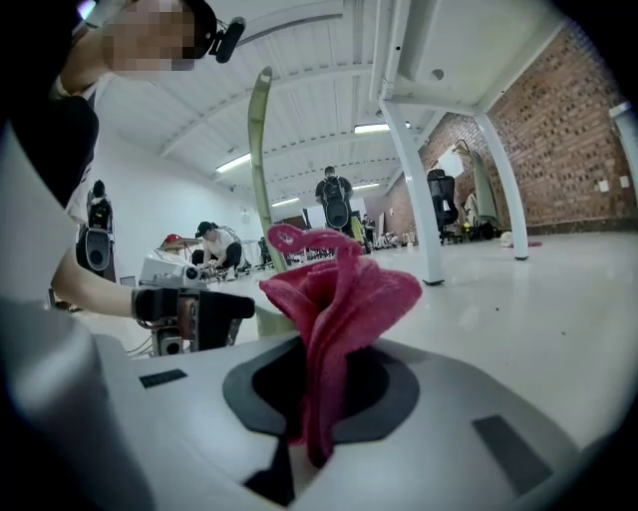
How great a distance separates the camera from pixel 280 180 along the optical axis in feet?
15.686

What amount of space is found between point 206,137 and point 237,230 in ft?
9.232

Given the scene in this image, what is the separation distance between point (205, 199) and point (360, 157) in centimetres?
460.8

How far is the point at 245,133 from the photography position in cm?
246.1

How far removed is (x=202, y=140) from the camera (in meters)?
2.208

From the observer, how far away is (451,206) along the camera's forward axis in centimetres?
172.3

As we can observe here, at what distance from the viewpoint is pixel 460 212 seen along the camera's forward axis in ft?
5.917

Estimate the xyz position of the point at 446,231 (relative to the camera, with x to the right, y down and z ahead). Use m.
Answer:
(2.053, -0.397, 2.066)

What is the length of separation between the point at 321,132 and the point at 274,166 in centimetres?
175.3

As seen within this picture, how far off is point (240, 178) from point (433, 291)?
539.2 cm

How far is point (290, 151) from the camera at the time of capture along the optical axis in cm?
323.2

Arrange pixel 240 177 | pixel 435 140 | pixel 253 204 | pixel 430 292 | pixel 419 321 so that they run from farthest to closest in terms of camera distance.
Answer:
1. pixel 253 204
2. pixel 240 177
3. pixel 435 140
4. pixel 430 292
5. pixel 419 321

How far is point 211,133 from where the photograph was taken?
2.134 metres

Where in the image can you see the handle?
[261,181]

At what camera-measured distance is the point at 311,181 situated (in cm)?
529.0

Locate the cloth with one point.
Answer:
[334, 300]

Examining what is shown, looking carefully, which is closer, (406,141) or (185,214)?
(406,141)

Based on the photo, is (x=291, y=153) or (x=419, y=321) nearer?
(x=419, y=321)

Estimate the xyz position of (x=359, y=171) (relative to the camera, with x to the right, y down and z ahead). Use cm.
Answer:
(133.2, -301.5, 492.0)
